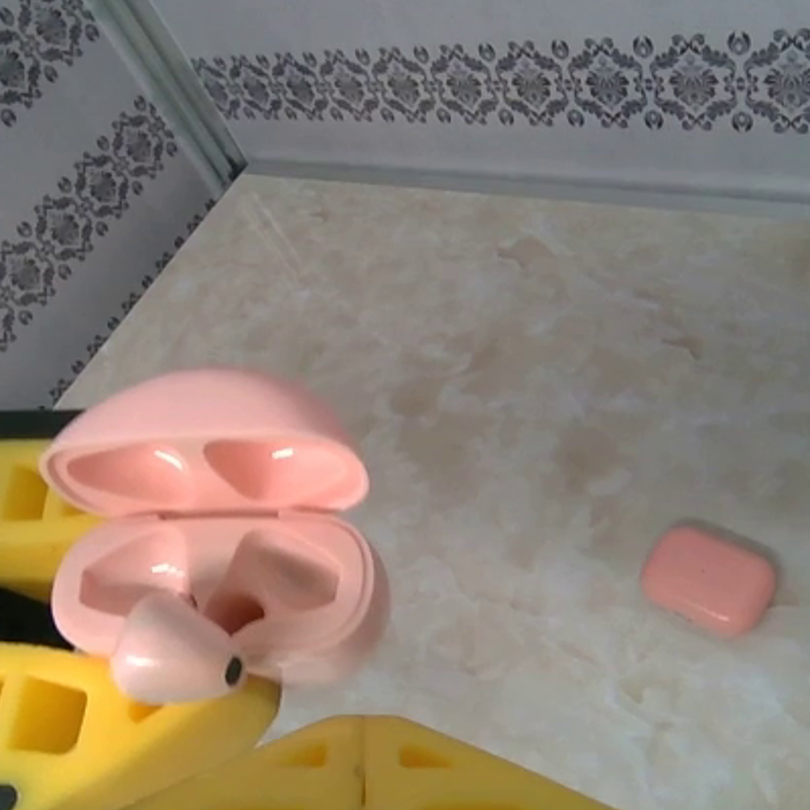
Question: A scan reads the image's pixels row by row starting from the top. Which does it reach first, the lid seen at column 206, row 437 or the pale pink earbud seen at column 173, row 658?
Answer: the lid

Question: To push the lid aside, should the gripper travel along the left or right part of the frame?
Answer: left

Question: Which vertical edge of the picture, left or right, is nearest to the pale pink earbud seen at column 173, row 658?
Answer: left

